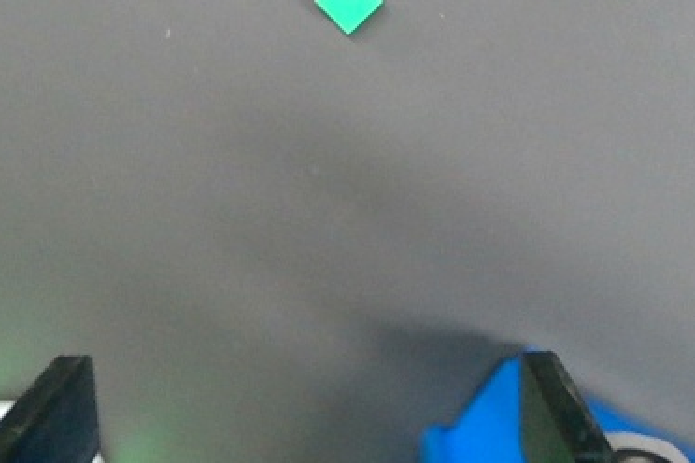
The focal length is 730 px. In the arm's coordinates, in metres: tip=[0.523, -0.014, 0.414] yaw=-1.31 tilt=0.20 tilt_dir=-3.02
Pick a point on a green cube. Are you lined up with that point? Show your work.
Green cube: pixel (350, 0)
Spot straight below the gripper: (355, 57)
Offset right in the picture ≈ -0.002 m
Offset up in the picture ≈ 0.044 m
Picture right, in the arm's axes = (cos(yaw), sin(yaw)) = (cos(-1.31), sin(-1.31)) = (0.258, -0.966)
Picture up, in the arm's axes = (-sin(yaw), cos(yaw)) = (0.966, 0.258)
Move = offset right × picture right + offset up × picture up = -0.002 × (0.258, -0.966) + 0.044 × (0.966, 0.258) = (0.042, 0.013) m
Target = tip + move = (0.523, -0.014) + (0.042, 0.013) = (0.565, -0.001) m
Length of the move = √(0.042² + 0.013²) = 0.044 m
Lined up (within 0.02 m)? 0.044 ≥ 0.02, so no
